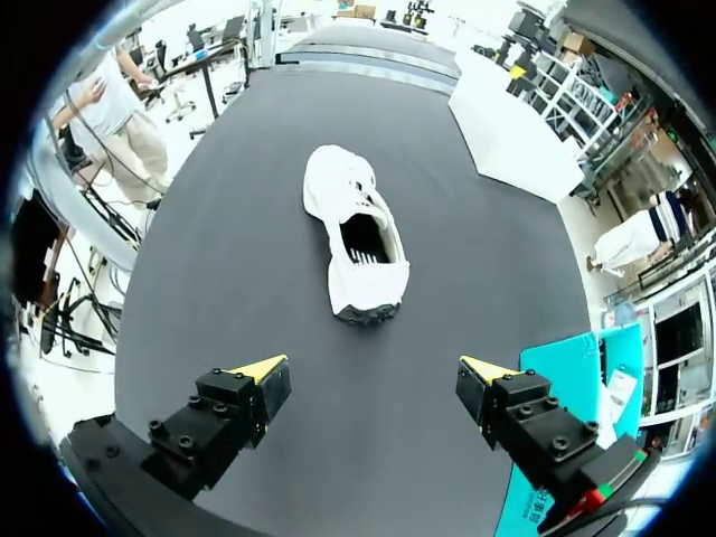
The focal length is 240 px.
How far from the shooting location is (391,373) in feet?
0.926

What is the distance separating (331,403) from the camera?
10.01 inches

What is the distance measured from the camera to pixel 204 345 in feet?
0.800

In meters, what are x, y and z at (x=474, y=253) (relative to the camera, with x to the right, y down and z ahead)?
(0.174, -0.038, 0.381)

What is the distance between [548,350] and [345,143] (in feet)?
1.716

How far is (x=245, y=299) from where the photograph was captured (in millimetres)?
281

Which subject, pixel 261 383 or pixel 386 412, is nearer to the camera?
pixel 261 383

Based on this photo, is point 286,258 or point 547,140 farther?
point 547,140

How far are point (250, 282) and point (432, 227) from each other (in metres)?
0.297

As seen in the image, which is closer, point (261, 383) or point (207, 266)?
point (261, 383)

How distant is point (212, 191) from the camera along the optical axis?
33.2 cm

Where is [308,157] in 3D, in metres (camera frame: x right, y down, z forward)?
(-0.127, -0.226, 0.396)

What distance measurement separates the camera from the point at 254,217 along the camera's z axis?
328 millimetres

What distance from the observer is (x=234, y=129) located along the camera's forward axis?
40.5cm

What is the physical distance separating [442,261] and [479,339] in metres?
0.136

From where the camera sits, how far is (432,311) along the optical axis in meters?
0.325

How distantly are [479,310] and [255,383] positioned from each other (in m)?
0.337
